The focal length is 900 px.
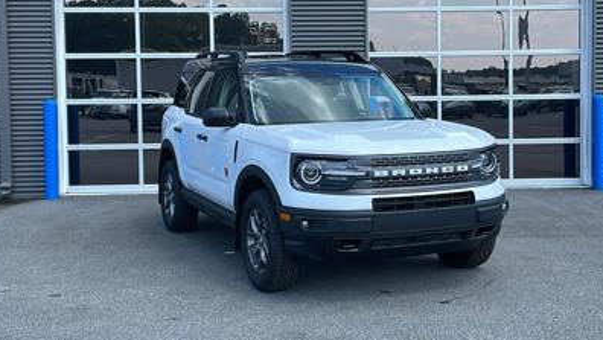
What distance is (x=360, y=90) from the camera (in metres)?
8.14

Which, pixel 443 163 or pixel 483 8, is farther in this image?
pixel 483 8

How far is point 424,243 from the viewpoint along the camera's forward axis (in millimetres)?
6577

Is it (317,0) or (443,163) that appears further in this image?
(317,0)

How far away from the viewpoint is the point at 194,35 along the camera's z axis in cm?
1296

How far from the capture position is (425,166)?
661 cm

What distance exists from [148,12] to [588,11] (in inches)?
249

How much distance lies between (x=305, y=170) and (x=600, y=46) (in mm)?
7778

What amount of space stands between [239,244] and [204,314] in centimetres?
118

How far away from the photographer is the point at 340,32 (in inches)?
503

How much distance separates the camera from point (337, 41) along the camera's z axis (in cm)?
1279

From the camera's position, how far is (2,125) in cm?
1248

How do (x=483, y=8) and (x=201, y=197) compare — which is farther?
(x=483, y=8)

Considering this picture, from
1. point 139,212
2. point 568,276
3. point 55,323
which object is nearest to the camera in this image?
point 55,323

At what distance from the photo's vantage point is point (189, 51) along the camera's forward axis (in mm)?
12929

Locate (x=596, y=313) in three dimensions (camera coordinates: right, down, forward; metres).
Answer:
(2.08, 1.01, 6.36)

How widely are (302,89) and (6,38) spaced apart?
20.1 feet

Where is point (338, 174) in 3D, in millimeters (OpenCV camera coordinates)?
(270, 33, 6524)

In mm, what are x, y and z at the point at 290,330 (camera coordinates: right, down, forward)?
(-76, 1067, 6052)

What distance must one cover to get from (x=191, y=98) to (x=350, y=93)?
2.07m

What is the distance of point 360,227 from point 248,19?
7.15 metres

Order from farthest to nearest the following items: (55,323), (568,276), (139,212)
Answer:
(139,212) > (568,276) > (55,323)

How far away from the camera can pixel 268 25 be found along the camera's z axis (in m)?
13.0
